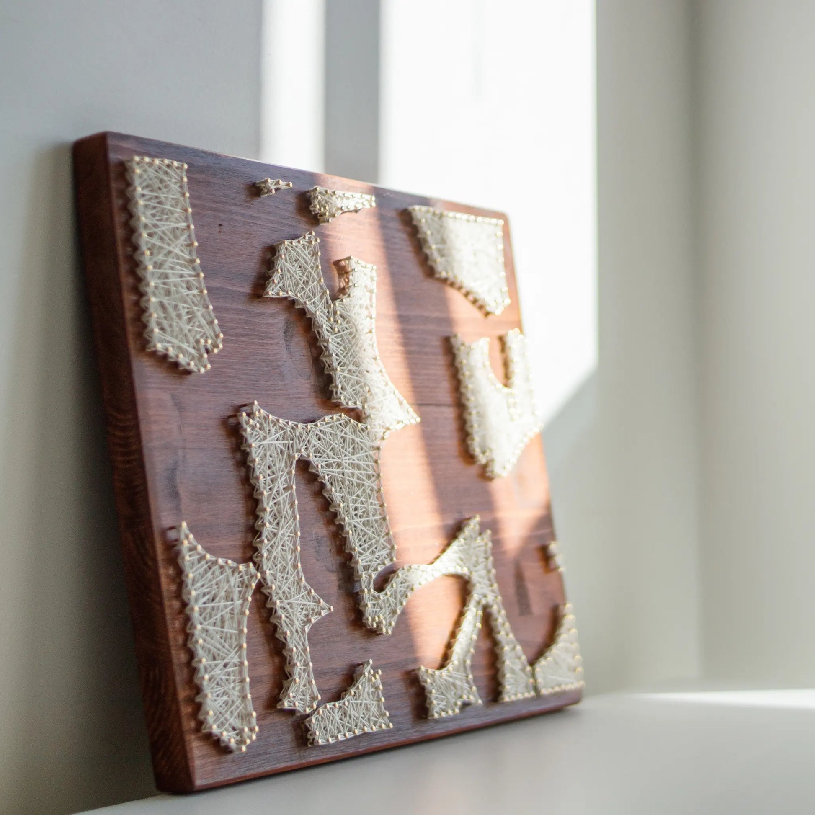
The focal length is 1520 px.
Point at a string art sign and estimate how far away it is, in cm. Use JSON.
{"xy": [318, 461], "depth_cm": 70.7}
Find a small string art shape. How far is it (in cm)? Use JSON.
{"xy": [218, 640], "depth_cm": 65.1}
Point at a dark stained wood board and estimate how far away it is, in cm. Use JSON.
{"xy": [294, 382], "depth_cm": 70.8}
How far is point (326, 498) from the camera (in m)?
0.708
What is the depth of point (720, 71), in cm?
101.3
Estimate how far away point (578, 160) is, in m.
0.933
